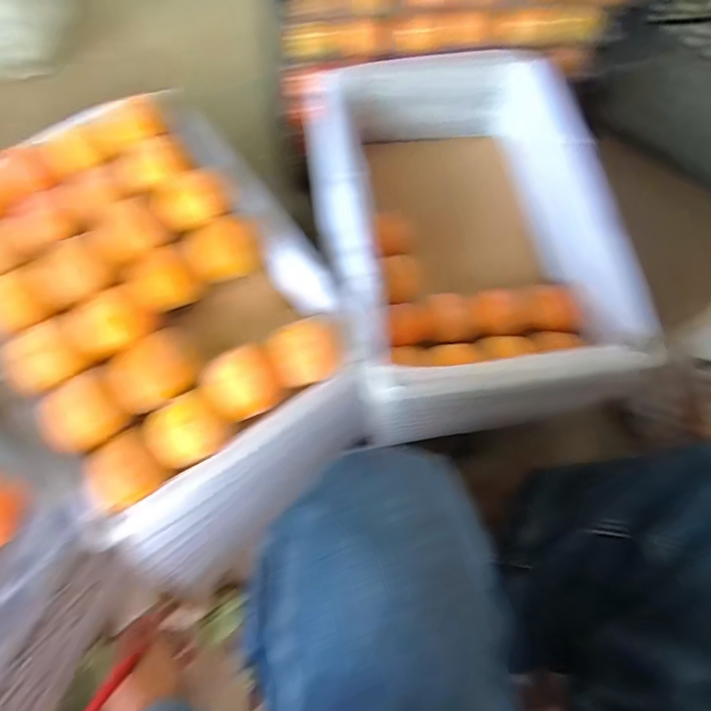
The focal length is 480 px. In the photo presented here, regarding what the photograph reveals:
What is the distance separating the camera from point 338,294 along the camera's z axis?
49.6cm

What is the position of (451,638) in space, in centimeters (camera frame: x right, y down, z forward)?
(5.3, 15.6, 26.7)

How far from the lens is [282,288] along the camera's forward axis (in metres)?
0.51

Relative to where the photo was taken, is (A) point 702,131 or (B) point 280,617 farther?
(A) point 702,131

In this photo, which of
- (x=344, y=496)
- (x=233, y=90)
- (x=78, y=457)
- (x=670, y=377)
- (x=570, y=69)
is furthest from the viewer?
(x=233, y=90)

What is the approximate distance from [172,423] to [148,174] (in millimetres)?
272

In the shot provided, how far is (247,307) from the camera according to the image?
0.50 meters

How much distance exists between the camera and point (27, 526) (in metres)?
0.39

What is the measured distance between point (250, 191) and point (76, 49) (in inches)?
24.03

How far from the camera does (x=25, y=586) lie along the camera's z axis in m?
0.40

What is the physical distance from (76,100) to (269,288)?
0.66 metres

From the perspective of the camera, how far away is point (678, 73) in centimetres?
91.1

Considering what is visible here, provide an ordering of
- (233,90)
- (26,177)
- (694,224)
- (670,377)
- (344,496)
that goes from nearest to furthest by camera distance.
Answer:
(344,496) → (26,177) → (670,377) → (694,224) → (233,90)

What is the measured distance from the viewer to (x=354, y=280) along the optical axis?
499 mm

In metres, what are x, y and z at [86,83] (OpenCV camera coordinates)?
(-0.478, -0.483, 0.860)

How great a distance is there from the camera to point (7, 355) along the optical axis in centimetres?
43.1

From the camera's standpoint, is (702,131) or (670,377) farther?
(702,131)

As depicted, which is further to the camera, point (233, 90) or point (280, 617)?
point (233, 90)

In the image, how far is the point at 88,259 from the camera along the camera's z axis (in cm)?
47.1

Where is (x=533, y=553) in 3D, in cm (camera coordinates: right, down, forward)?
(18.3, 20.3, 49.7)

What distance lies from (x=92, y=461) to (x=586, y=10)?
729 millimetres

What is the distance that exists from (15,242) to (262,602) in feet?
1.37

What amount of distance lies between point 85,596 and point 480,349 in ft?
1.74
